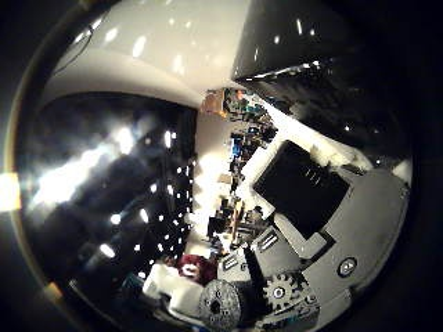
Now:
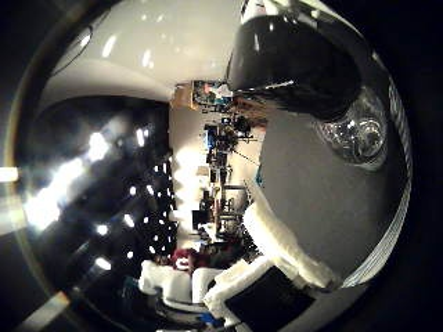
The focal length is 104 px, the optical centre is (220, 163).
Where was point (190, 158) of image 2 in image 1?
[213, 164]
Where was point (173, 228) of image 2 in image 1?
[186, 231]
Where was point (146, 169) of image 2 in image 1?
[168, 169]
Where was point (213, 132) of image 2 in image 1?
[239, 140]
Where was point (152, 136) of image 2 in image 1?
[179, 139]
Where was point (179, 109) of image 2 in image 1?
[208, 116]
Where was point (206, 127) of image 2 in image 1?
[233, 136]
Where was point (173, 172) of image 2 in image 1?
[195, 176]
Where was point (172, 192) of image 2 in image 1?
[191, 196]
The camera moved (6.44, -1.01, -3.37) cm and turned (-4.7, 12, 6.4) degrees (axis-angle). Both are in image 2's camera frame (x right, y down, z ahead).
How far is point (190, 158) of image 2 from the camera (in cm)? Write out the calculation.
Match in image 1: (213, 164)
Lens distortion: small
With the camera's turn undone = (213, 164) rotated by (4.7, -12, -6.4) degrees = (190, 157)
Disparity in y = 157 - 158 = -1 px, too small to triangulate
Depth ≈ 587.0 cm
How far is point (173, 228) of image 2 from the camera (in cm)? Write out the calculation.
Match in image 1: (186, 231)
Lens distortion: too large to triangulate
Depth ≈ 649.6 cm
